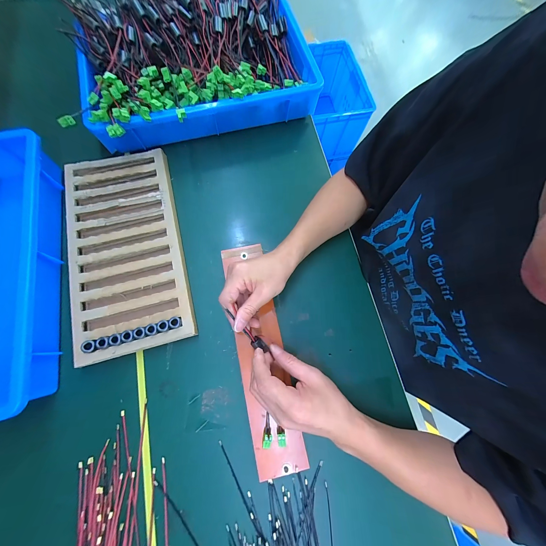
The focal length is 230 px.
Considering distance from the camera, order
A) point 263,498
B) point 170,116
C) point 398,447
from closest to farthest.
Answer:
point 398,447 < point 263,498 < point 170,116

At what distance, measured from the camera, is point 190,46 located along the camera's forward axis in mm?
425

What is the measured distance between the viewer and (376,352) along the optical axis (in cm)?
38.6

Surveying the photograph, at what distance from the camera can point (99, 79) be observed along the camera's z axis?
15.27 inches

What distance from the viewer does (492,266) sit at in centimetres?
20.1

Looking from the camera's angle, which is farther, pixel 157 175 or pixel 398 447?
pixel 157 175

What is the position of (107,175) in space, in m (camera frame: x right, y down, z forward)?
(-0.298, -0.176, 0.421)

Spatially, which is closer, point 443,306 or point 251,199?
point 443,306

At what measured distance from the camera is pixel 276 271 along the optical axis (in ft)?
1.09

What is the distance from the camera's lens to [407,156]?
0.28 m

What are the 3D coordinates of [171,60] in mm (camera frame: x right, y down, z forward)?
(-180, -379, 417)

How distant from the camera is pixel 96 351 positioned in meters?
0.34

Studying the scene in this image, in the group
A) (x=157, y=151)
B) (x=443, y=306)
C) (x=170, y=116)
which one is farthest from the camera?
(x=157, y=151)

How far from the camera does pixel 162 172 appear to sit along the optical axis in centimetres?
43.2

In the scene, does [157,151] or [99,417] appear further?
[157,151]

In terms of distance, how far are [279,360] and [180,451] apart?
19.9cm

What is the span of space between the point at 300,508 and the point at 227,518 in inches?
3.97

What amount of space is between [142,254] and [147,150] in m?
0.21

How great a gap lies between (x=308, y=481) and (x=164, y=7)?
0.81 meters

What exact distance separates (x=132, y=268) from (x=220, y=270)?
0.14 metres

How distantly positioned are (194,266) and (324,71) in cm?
111.4

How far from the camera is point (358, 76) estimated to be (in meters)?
0.90

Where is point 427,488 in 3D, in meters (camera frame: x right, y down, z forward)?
(0.178, 0.249, 0.270)
